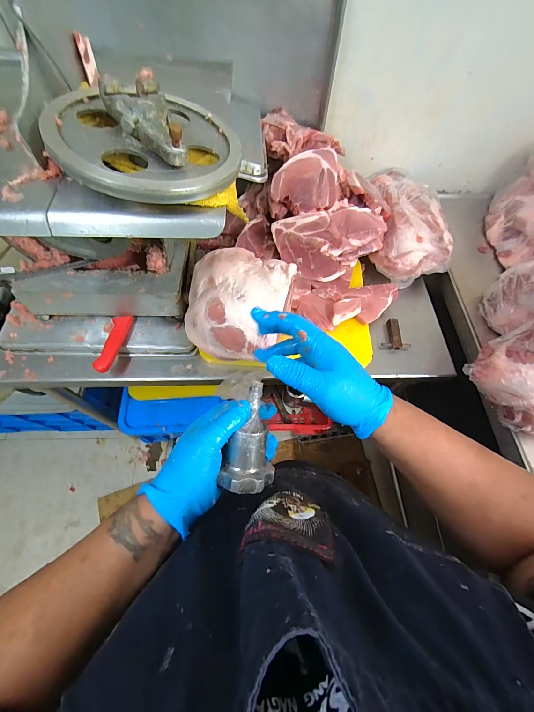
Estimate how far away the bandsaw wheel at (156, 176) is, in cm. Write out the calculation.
Endpoints: (41, 138), (241, 156)
True size ≈ 22.2 cm
Size in pixels = √((241 − 41)² + (156 − 138)²) = 201 px
Focal length ≈ 290 px
Distance = focal length × true size ÷ size in pixels = 290 × 22.2 ÷ 201 = 32.0 cm
